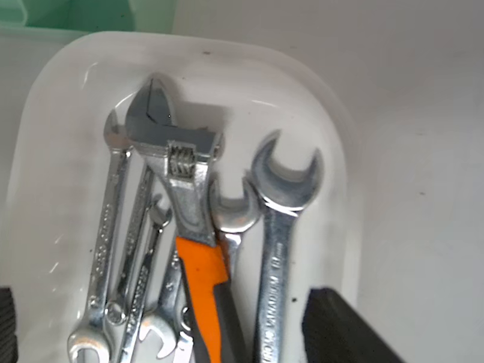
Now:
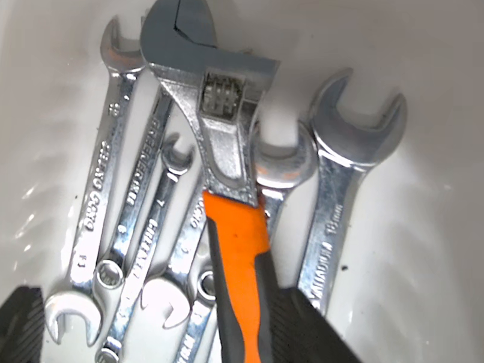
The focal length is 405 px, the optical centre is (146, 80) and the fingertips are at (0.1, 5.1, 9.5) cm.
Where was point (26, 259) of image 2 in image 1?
[52, 299]
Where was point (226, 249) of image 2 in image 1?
[192, 282]
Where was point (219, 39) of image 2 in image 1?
[176, 121]
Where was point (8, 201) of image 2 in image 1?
[39, 248]
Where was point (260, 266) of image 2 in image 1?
[219, 294]
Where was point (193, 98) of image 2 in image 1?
[163, 164]
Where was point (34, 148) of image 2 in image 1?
[54, 210]
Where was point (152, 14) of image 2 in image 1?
[132, 106]
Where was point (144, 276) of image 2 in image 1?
[141, 314]
